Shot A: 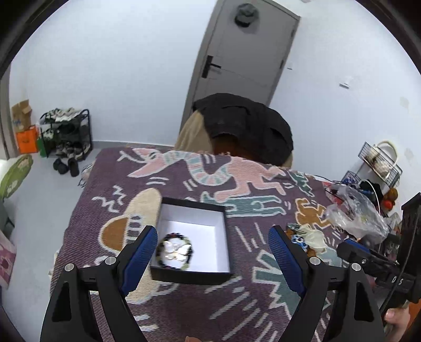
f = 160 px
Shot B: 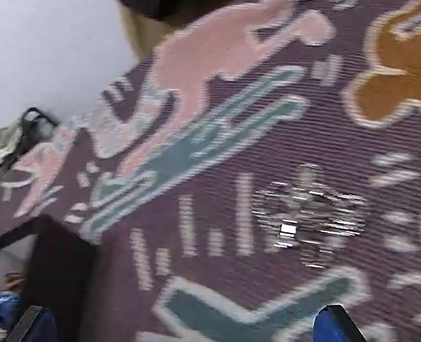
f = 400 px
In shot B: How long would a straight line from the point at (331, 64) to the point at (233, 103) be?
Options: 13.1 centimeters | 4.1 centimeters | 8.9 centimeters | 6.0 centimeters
8.9 centimeters

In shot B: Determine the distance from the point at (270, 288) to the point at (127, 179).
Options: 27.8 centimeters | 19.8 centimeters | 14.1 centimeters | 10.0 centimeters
19.8 centimeters

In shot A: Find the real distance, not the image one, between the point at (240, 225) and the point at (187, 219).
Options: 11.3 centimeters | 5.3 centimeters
11.3 centimeters

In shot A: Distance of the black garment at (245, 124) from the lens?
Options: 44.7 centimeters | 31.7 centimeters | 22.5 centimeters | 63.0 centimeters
63.0 centimeters

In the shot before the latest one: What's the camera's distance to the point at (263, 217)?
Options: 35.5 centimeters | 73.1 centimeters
35.5 centimeters

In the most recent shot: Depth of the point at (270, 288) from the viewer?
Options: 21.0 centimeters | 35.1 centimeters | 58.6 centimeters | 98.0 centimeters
21.0 centimeters

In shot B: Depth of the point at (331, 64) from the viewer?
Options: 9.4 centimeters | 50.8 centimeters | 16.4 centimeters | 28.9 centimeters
28.9 centimeters

